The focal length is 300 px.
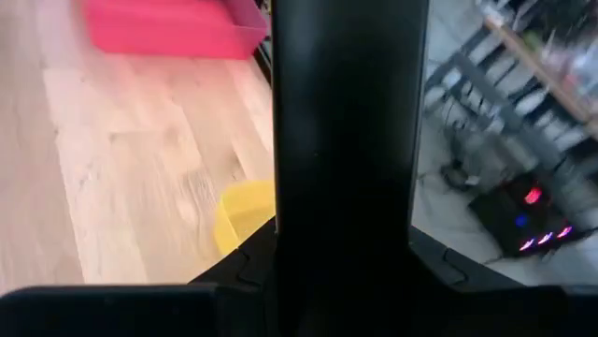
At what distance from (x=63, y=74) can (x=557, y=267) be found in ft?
8.80

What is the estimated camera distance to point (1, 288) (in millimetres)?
233

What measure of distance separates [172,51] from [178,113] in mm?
109

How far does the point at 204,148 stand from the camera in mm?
389

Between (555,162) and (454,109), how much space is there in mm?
718

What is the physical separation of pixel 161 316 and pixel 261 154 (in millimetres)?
396

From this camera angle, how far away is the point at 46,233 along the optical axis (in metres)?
0.26

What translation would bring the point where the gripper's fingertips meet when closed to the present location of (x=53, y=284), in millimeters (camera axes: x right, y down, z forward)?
(-215, 75, 139)

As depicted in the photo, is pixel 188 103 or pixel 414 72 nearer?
pixel 414 72

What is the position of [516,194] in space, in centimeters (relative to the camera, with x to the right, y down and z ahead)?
(130.6, 14.1, 181.7)

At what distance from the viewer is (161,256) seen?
11.70 inches

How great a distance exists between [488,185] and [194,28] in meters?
2.18

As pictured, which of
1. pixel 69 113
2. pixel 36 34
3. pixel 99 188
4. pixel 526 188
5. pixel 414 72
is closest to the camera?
pixel 414 72

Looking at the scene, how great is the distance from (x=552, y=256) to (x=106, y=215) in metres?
2.64

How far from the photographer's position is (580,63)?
5.415ft

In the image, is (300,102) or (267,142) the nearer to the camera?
(300,102)

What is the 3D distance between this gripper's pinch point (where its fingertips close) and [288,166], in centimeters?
4.8

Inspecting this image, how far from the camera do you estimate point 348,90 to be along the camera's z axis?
0.06 m

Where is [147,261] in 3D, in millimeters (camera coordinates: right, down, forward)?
(-147, 87, 289)

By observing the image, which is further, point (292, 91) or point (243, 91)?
point (243, 91)

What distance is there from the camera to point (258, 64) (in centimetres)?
53.5

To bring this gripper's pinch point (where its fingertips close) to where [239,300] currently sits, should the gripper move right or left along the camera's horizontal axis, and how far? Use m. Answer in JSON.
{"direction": "left", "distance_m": 0.020}

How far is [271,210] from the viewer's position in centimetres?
38.4

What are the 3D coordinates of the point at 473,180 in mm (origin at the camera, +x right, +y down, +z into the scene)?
(1173, 63, 2044)

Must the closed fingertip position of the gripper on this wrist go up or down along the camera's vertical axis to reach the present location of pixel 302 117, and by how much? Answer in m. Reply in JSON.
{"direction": "up", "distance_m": 0.030}

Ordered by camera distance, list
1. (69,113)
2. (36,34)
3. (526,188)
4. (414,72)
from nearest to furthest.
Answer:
(414,72) < (69,113) < (36,34) < (526,188)

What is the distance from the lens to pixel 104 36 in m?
0.38
